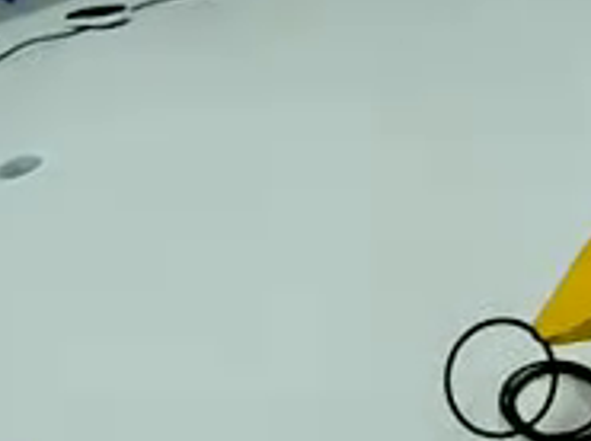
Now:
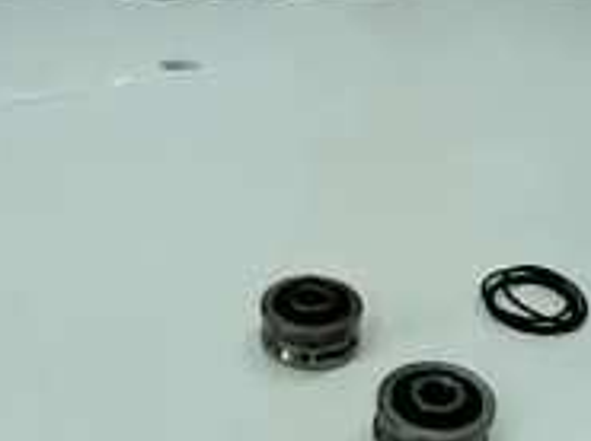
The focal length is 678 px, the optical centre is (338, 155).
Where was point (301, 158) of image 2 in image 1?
[203, 271]
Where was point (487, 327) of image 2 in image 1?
out of view
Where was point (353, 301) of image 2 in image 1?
out of view
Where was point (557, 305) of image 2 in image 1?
[576, 391]
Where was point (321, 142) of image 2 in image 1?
[215, 238]
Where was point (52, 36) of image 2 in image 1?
out of view
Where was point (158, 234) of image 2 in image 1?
out of view
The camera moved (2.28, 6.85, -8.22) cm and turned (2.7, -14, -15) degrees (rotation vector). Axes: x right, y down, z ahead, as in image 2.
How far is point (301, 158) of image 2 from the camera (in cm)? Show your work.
In image 1: (203, 271)
Lens distortion: small
Corrected for the turn = (203, 271) rotated by (-2.7, 14, 15) degrees = (339, 284)
Parallax in y = 284 − 158 = 126 px
Pixels from centre = 284 − 155 = 129 px
Depth = (focal length × move down − pixels from centre × move ahead) ÷ parallax = (678 × 6.85 − 129 × (-8.22)) ÷ 126 = (4644.3 − (-1060.38)) ÷ 126 = 5704.68 ÷ 126 = 45.3 cm
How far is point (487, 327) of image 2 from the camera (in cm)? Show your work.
In image 1: out of view, so can't triangulate
Depth by eye ≈ 29.0 cm
